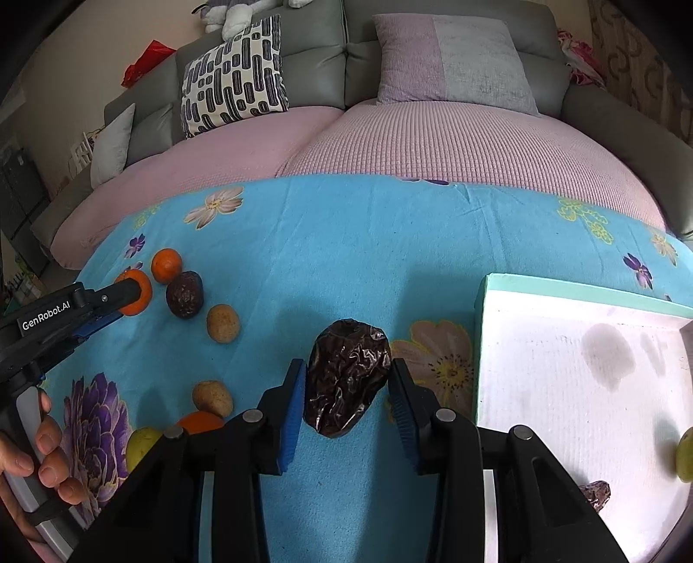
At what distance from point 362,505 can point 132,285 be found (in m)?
0.206

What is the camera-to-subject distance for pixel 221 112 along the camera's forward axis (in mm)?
574

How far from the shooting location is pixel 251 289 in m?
0.195

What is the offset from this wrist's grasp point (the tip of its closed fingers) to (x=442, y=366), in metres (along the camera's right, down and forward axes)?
(0.054, 0.002, 0.009)

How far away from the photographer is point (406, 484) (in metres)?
0.103

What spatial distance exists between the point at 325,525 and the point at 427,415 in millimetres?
82

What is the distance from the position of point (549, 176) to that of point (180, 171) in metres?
0.664

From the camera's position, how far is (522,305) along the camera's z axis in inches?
5.39

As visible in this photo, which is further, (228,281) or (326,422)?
(228,281)

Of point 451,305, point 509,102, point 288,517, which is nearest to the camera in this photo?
point 288,517

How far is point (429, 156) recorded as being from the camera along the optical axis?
0.293 meters

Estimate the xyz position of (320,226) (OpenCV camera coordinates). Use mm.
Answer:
(-21, -62, 224)

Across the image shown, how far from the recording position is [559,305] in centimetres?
12.8

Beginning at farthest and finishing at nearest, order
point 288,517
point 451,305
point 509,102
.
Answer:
point 509,102 > point 451,305 > point 288,517

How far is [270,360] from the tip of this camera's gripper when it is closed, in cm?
5.5

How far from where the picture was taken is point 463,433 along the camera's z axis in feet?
0.219

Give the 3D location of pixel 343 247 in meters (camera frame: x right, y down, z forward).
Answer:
(-0.001, -0.039, 0.205)

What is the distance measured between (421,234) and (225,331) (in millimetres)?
162

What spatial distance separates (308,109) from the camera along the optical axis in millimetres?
626

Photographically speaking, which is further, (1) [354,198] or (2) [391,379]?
(1) [354,198]

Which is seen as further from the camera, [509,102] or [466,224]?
[509,102]

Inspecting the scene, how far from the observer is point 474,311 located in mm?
155

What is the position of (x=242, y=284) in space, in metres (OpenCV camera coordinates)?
(-0.082, -0.010, 0.200)

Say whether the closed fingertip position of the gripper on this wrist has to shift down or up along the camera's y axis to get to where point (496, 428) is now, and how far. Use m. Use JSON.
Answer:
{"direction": "down", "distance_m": 0.030}

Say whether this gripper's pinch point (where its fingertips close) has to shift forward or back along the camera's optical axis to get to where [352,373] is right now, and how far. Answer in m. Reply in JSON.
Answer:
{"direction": "back", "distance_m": 0.021}

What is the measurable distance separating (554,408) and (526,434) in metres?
0.073

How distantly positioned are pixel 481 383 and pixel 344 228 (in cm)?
16.3
